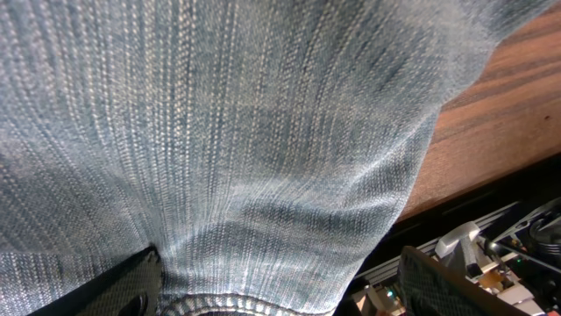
Camera distance of the spot at pixel (482, 149)?
A) 69 cm B) 32 cm C) 146 cm D) 15 cm
D) 15 cm

depth of the spot at pixel (199, 119)
A) 14 cm B) 7 cm
B) 7 cm

Depth of the spot at pixel (109, 264) from the viewer?
A) 9 cm B) 22 cm C) 14 cm
A) 9 cm

What is the direct line distance between the spot at pixel (149, 107) and the spot at pixel (442, 298)?
A) 38 cm B) 8 cm C) 18 cm
B) 8 cm

